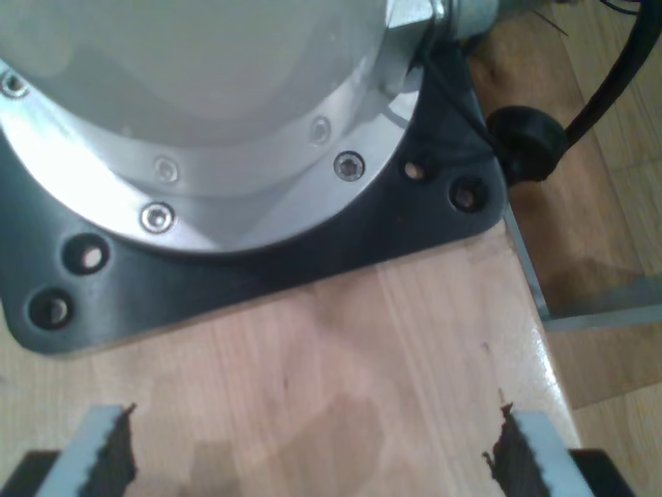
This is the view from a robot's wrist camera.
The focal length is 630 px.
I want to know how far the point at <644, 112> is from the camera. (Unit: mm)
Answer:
996 mm
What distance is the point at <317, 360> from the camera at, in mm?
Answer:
185 mm
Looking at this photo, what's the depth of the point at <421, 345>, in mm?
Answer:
188 mm
